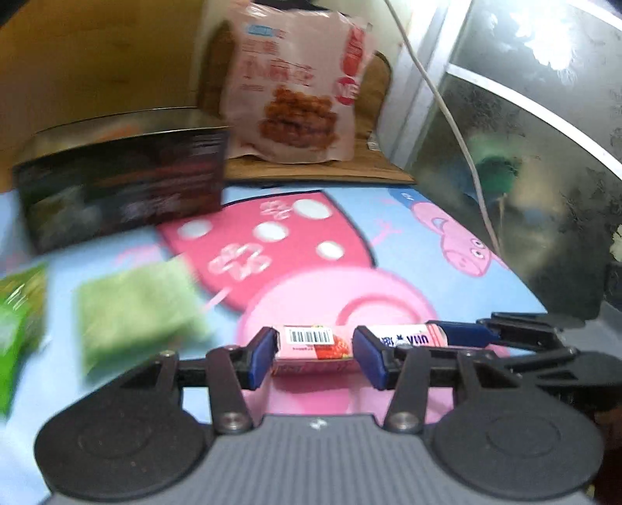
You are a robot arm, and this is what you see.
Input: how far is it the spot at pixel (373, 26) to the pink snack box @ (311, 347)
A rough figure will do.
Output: 556mm
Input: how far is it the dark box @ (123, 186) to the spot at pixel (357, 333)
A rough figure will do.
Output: 204mm
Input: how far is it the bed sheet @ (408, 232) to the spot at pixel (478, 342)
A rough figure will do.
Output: 168mm
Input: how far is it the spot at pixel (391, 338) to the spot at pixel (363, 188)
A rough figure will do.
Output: 270mm
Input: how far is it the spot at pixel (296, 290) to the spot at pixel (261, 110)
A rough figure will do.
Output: 253mm
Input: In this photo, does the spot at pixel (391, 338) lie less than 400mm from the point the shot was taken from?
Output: Yes
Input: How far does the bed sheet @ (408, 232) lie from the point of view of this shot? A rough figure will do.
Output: 322mm
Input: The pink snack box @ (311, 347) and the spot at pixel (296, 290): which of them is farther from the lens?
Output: The spot at pixel (296, 290)
